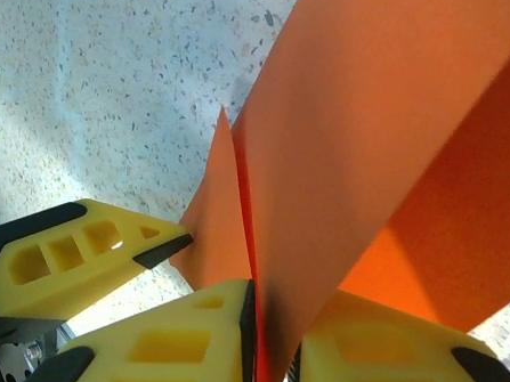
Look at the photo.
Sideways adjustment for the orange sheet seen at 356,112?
14 millimetres right
